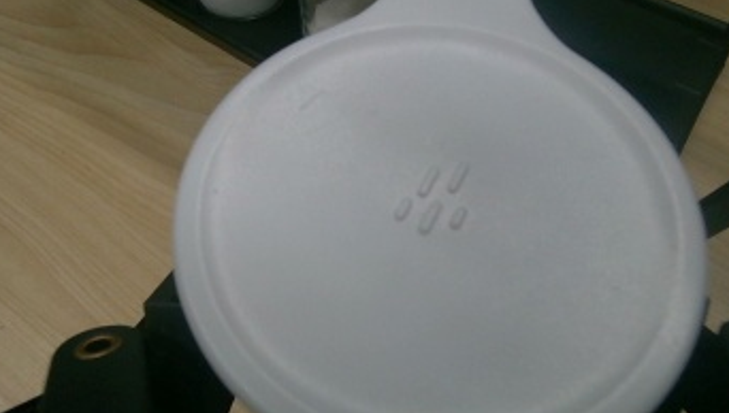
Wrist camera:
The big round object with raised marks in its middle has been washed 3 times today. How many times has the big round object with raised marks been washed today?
It has been washed 3 times today.

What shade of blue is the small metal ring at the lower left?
It's gold-coloured, not blue.

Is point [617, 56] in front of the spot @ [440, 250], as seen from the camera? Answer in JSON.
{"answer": false}

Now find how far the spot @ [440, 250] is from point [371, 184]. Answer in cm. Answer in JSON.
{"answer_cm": 1.4}

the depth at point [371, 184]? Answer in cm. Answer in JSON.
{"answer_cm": 6.8}

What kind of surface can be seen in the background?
The background shows a light surface with a wood-grain pattern.

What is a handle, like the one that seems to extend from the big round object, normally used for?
It is normally used for holding or lifting an object.

